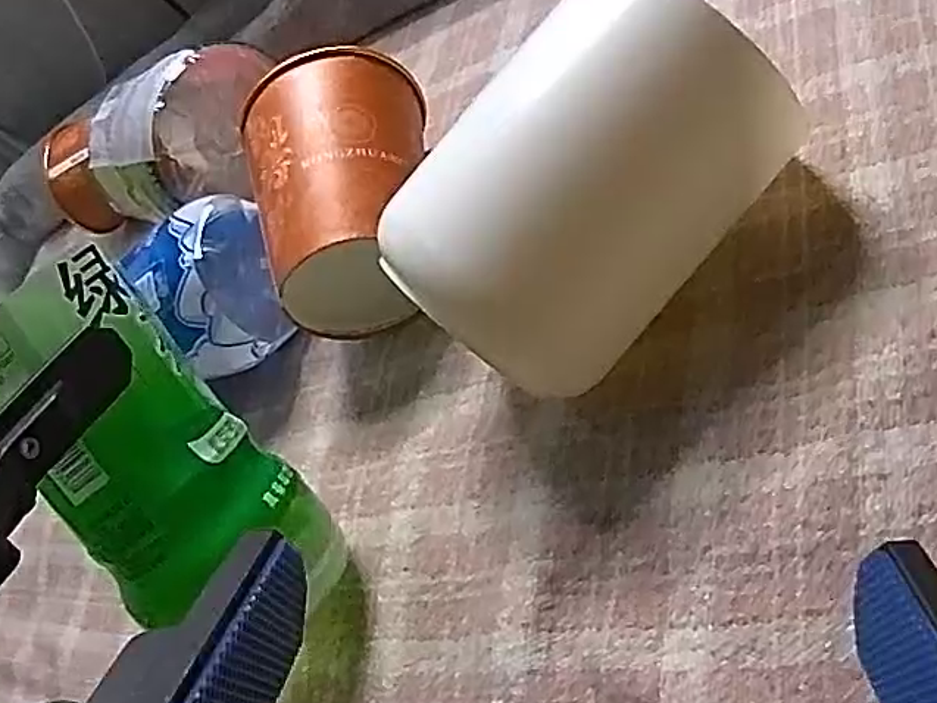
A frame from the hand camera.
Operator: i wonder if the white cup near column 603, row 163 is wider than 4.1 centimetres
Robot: Yes.
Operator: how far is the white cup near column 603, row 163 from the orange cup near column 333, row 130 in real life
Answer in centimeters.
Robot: Estimated: 12.6 centimetres.
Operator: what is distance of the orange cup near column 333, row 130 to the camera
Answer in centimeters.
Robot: Approximately 28.6 centimetres.
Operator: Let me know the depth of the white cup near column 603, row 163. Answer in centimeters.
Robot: Approximately 19.7 centimetres.
